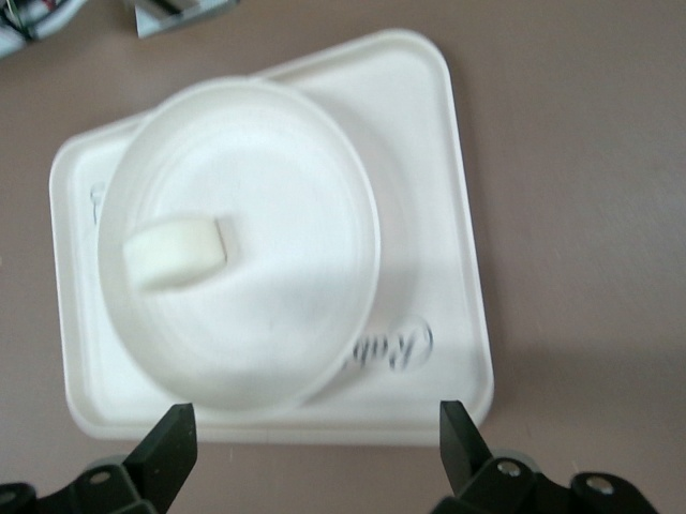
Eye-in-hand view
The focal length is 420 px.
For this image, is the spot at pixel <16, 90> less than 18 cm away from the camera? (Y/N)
N
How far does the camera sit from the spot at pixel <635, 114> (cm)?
19.6
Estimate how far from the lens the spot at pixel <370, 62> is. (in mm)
236
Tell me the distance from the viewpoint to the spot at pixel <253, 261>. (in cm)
26.1
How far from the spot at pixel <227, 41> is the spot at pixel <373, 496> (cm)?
30.3
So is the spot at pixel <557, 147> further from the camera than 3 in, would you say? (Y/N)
Y
